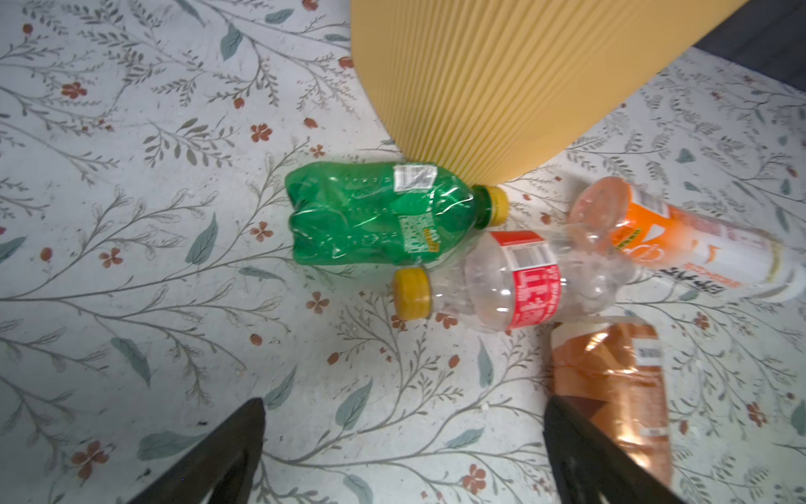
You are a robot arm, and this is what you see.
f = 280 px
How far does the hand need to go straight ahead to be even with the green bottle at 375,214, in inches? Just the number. 4.4
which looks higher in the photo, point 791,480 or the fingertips the fingertips
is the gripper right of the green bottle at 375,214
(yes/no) yes
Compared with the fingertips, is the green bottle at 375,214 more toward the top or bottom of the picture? top
